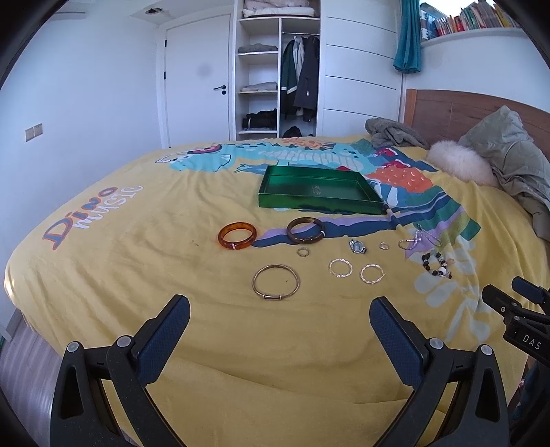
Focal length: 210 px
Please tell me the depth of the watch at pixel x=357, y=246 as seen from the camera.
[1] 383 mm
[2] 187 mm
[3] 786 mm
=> [1] 383 mm
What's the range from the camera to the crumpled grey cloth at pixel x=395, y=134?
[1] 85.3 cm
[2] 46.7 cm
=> [1] 85.3 cm
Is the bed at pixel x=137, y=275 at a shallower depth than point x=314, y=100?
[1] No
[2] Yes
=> [2] Yes
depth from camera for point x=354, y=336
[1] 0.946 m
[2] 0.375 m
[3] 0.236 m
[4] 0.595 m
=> [3] 0.236 m
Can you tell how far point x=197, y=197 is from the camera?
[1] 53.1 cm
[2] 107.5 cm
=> [1] 53.1 cm
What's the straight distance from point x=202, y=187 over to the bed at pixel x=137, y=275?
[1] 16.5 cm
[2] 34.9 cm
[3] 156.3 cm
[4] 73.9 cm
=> [2] 34.9 cm
